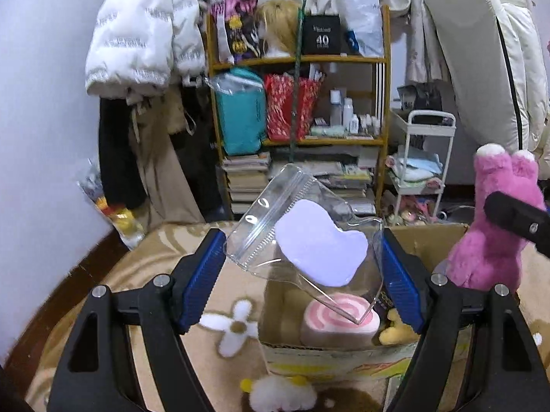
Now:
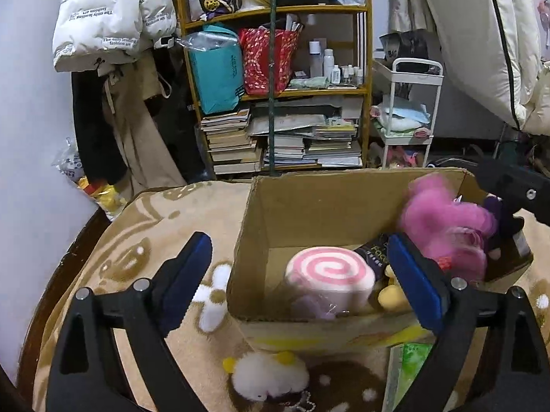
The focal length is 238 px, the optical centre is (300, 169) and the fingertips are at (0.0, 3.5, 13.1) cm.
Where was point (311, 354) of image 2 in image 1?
[320, 379]
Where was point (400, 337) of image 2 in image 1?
[398, 368]
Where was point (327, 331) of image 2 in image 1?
[336, 359]
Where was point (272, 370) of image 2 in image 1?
[285, 389]
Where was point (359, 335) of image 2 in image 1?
[362, 364]
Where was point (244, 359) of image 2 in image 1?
[260, 381]
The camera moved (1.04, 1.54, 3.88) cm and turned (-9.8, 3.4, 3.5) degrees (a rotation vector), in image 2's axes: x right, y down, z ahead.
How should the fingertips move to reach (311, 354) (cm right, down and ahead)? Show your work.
In image 1: (320, 379)
Lens distortion: too large to triangulate
Estimated depth ≈ 15.8 cm
Right of the camera ≈ 1.0 cm
Down from the camera ≈ 15.8 cm
From the fingertips = (right, down, depth) - fingertips = (1.0, 15.8, 15.8) - (0.0, 3.5, 13.1) = (1.0, 12.3, 2.7) cm
Between the fingers? no
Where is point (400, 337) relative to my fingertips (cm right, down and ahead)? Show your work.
In image 1: (398, 368)
Lens distortion: too large to triangulate
Estimated depth ≈ 14.8 cm
Right of the camera ≈ 8.4 cm
Down from the camera ≈ 14.0 cm
From the fingertips = (right, down, depth) - fingertips = (8.4, 14.0, 14.8) - (0.0, 3.5, 13.1) = (8.4, 10.5, 1.7) cm
Between the fingers? no
